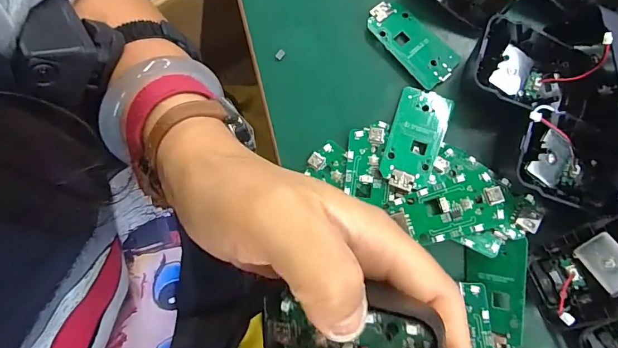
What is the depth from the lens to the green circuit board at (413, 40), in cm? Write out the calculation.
Edge pixels: (374, 5), (447, 79)
Physical size across the view ~ 6.6 cm
Apparent size = sqrt((447 - 374)**2 + (79 - 5)**2) = 104 px
Focal length ~ 390 px
Distance from the camera = focal length * physical size / apparent size = 390 * 6.6 / 104 = 24.8 cm
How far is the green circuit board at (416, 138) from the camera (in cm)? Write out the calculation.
Edge pixels: (434, 92), (401, 189)
Physical size across the view ~ 6.1 cm
Apparent size = sqrt((434 - 401)**2 + (189 - 92)**2) = 102 px
Distance from the camera = focal length * physical size / apparent size = 390 * 6.1 / 102 = 23.3 cm
